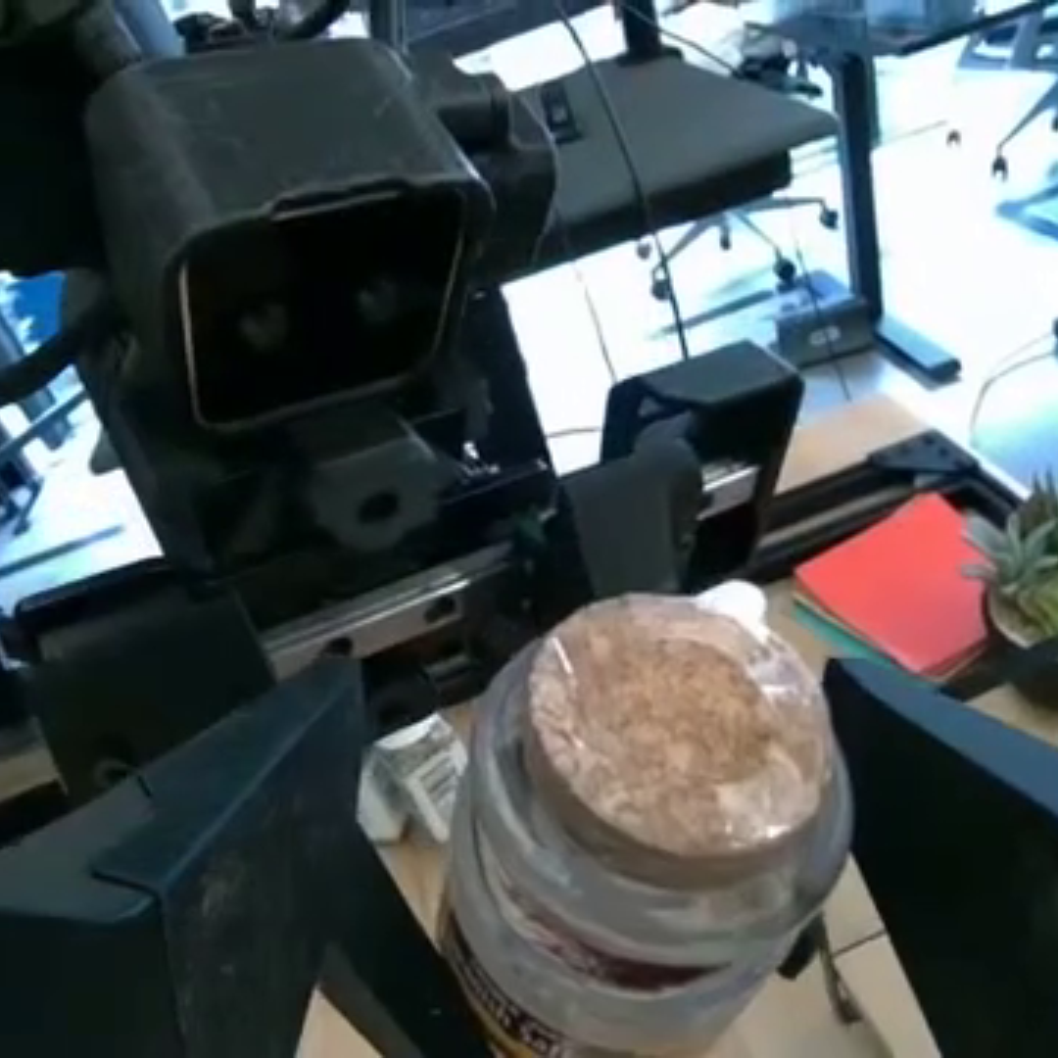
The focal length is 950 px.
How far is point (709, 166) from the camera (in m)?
0.905
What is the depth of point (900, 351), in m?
2.463
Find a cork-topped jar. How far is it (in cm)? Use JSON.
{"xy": [650, 827], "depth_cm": 8.7}
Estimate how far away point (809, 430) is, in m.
0.843
